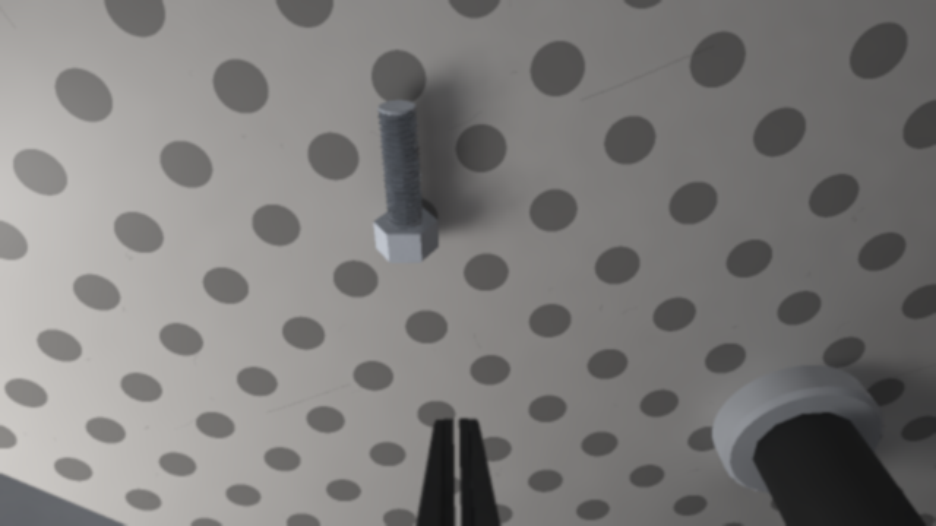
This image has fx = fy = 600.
How far does the camera sit from the bolt at (401, 167)? Report lengths in mm. A rough figure will do. -> 246mm
what's the forward distance to the point at (655, 441) from the fingertips along the gripper's axis
Report lengths in mm. A rough figure will do. -> 148mm
Please say distance from gripper finger tip until the point at (135, 386). Report lengths in mm. A rough figure will do. -> 276mm
Follow the gripper's pointing line: does it get within 45mm of the bolt at (401, 167)? Yes or no? -> yes
How much space is there between your fingertips and the point at (900, 84)? Report lengths in mm. A rough figure will do. -> 245mm
Quick one: lateral offset from the jaws to the point at (655, 441)? Report lengths in mm. A rough figure will do. -> right 122mm
